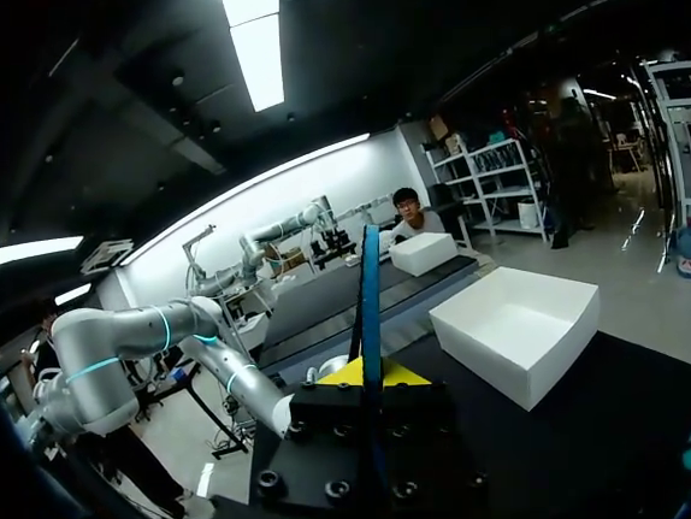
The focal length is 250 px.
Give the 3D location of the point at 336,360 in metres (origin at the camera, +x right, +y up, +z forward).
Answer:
(-0.020, -0.193, 0.459)

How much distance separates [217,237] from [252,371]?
14.694ft

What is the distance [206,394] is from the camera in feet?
8.822

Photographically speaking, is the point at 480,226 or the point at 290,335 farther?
the point at 480,226

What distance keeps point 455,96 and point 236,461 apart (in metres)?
5.844

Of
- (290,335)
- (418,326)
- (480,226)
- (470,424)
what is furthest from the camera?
(480,226)

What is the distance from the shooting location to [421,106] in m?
4.146

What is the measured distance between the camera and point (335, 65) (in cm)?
278.9

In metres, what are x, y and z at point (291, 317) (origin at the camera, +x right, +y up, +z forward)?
(-0.372, -0.391, 1.679)

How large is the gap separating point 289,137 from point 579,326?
496.9 centimetres

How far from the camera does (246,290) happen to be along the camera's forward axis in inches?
164.03

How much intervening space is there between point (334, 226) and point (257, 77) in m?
1.323

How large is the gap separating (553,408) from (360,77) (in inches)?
174.56

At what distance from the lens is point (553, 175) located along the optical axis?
227.3 centimetres

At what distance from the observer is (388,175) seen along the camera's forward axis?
4687mm

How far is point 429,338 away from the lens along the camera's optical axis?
2.568 feet

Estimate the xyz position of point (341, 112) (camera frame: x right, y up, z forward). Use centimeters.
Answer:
(-15.4, 289.5, 440.9)

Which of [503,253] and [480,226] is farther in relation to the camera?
[480,226]

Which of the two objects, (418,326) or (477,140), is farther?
(477,140)

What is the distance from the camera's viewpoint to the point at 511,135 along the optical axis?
2374mm

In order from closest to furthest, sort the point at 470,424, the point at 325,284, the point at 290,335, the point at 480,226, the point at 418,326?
the point at 470,424, the point at 418,326, the point at 290,335, the point at 325,284, the point at 480,226

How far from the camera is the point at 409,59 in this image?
2.959m

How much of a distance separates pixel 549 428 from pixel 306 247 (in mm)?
4348
